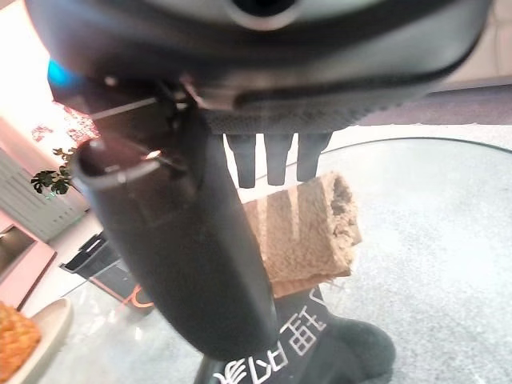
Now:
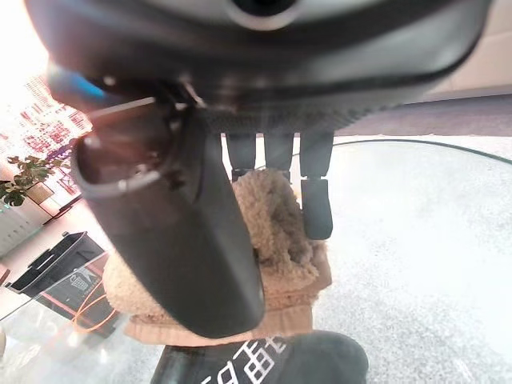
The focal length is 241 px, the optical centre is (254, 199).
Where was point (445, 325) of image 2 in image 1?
[477, 321]
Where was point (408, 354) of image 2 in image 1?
[437, 348]
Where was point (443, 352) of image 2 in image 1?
[474, 347]
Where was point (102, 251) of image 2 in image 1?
hidden
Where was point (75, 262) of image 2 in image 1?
hidden
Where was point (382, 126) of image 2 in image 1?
[419, 114]
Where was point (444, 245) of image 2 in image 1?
[482, 241]
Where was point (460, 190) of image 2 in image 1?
[503, 183]
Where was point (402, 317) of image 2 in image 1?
[433, 311]
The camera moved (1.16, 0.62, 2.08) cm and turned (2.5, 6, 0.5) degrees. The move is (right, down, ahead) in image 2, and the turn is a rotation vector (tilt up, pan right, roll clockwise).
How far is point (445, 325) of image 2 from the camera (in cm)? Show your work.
Match in image 1: (477, 321)
Lens distortion: small
With the camera's turn undone = (477, 321) rotated by (-2.5, -6, -0.5) degrees = (439, 322)
Shift in x = 439 - 445 = -6 px, too small to triangulate
Estimated depth ≈ 40.0 cm
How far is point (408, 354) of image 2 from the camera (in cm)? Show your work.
Match in image 1: (437, 348)
Lens distortion: small
With the camera's turn undone = (437, 348) rotated by (-2.5, -6, -0.5) degrees = (405, 350)
Shift in y = 350 - 354 = -4 px, too small to triangulate
Estimated depth ≈ 39.2 cm
